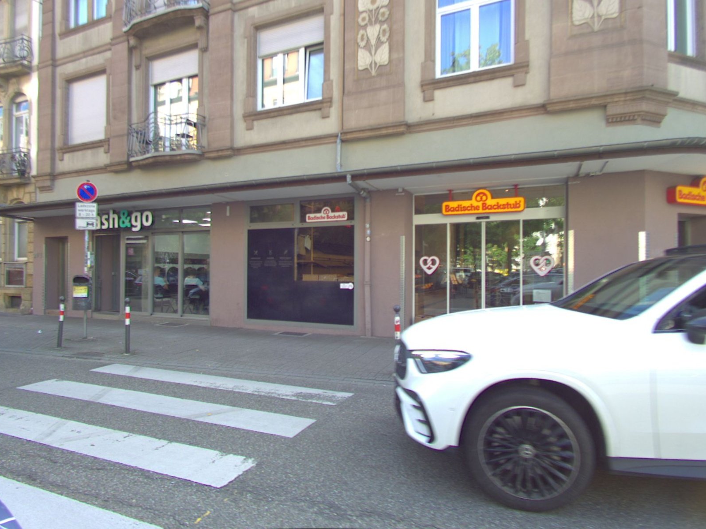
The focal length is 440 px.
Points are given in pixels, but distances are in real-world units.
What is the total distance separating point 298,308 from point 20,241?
1132 cm

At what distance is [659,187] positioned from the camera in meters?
7.49

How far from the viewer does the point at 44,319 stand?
12.1m

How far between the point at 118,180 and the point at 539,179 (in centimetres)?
1070

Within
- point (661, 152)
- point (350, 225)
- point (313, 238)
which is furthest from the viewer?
point (313, 238)

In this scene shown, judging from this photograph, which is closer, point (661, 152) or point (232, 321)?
point (661, 152)

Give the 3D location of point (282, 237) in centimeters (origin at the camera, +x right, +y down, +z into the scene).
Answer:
(-161, -59, 983)

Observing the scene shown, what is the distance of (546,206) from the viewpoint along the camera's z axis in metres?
8.46

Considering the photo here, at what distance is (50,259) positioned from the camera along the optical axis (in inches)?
520

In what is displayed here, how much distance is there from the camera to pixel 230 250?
10.4m

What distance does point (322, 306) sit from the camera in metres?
9.43

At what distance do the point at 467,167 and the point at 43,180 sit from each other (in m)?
12.8

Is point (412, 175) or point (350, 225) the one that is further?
point (350, 225)

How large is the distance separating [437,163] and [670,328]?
5.10m

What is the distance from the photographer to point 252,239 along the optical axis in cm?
1020

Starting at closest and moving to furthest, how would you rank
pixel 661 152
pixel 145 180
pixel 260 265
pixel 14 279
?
pixel 661 152 → pixel 260 265 → pixel 145 180 → pixel 14 279

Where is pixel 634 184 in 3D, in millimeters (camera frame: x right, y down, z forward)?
(4505, -1261, 7454)

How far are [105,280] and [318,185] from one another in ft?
26.4

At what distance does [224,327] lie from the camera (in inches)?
409

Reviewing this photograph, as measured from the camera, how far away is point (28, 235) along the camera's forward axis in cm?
1347

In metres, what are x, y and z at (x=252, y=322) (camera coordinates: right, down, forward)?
(-2.34, 1.31, 10.08)

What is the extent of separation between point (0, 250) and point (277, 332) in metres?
11.2
